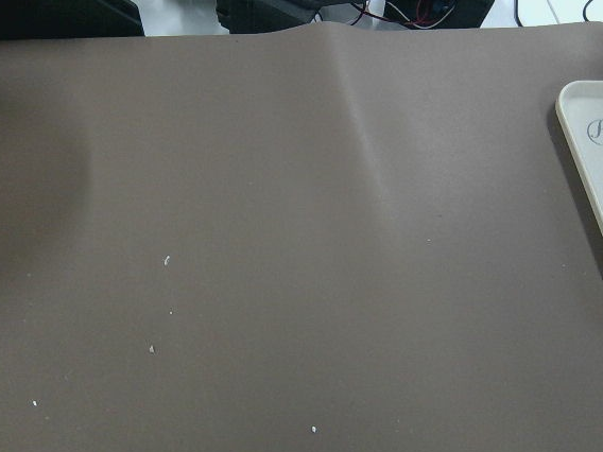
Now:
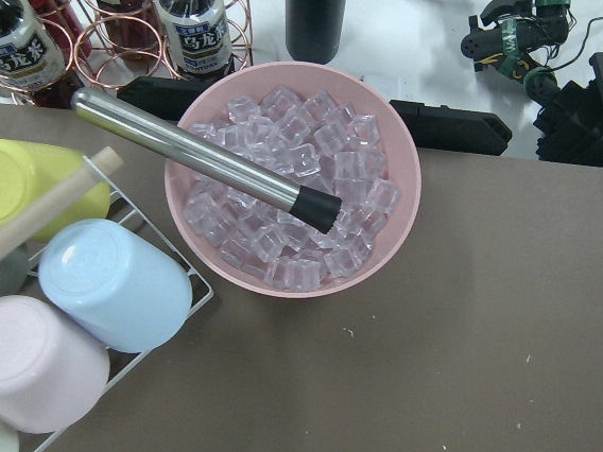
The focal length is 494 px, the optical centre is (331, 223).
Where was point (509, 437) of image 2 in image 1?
[140, 363]
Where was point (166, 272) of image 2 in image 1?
out of view
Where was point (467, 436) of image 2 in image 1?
[77, 375]
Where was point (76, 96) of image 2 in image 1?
out of view
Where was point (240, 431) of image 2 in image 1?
out of view
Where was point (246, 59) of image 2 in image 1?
out of view
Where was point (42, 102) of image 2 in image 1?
out of view
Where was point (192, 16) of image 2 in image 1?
out of view
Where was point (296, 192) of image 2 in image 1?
out of view
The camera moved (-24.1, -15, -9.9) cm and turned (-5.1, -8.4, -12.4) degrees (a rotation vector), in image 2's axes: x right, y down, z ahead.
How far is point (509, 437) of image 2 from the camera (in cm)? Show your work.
Match in image 1: (140, 363)
Lens distortion: small
Without the rotation = (140, 363) rotated by (5.1, 8.4, 12.4) degrees = (202, 278)
Parallax in x = 202 − 509 = -307 px
Pixels from centre = 202 − 331 = -129 px
Depth = (focal length × move right − pixels from centre × move ahead) / parallax = (494 × (-24.1) − (-129) × (-9.9)) / (-307) = (-11905.4 − 1277.1) / (-307) = -13182.5 / (-307) = 42.9 cm
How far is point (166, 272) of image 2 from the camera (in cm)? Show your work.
Match in image 1: out of view, so can't triangulate
Depth by eye ≈ 32.9 cm
